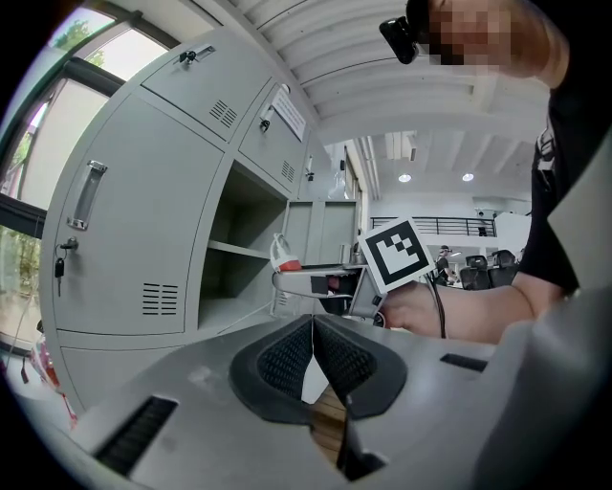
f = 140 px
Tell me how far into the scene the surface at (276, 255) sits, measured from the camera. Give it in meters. 0.217 meters.
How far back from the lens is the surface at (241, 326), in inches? 13.2 inches.
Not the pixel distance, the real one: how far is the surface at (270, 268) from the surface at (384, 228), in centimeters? 45.3 centimeters.
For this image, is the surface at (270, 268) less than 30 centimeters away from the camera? No.
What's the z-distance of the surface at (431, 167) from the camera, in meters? 4.324 meters.
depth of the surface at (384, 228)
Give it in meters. 0.141 meters.
